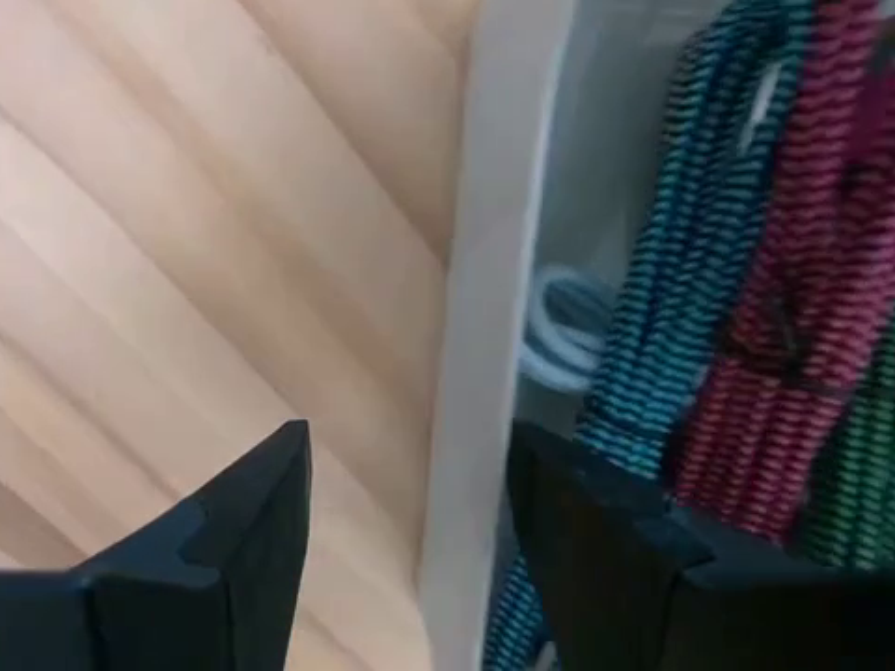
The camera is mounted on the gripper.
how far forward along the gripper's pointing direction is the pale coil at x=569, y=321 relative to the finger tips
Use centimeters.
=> around 4.3 cm
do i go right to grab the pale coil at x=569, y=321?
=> yes
